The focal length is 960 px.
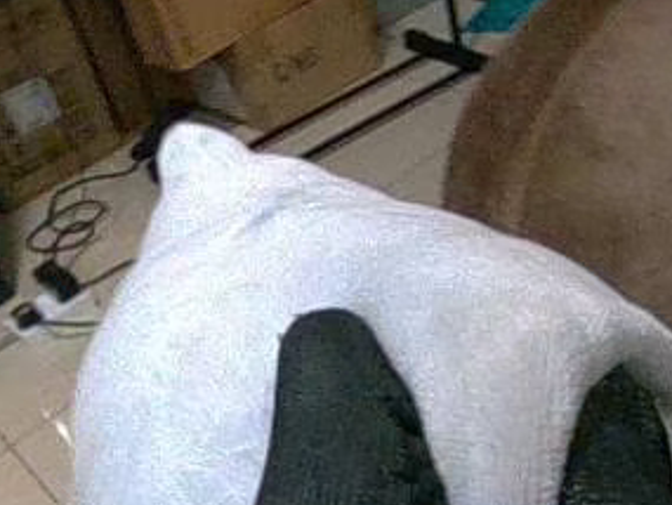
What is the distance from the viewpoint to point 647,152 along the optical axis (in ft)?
1.982

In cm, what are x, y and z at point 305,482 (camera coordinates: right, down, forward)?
(-0.2, 1.5, 6.3)

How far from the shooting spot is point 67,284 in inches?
62.54

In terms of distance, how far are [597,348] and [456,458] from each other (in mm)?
15

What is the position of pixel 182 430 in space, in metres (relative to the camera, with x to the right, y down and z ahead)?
(-0.018, 0.021, 0.113)

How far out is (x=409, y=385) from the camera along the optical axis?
73 millimetres

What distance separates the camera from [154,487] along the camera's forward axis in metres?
0.114

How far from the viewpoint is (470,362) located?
0.233ft

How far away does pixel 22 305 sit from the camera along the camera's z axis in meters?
1.582

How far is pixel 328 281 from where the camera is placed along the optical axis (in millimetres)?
104

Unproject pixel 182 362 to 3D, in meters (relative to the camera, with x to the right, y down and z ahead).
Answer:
(-0.018, 0.014, 0.118)

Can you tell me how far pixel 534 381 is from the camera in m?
0.067

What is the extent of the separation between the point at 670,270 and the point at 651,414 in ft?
1.939

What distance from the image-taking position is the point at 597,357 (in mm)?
71

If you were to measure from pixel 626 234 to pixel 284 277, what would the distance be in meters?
0.539

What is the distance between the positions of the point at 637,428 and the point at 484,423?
0.47 inches
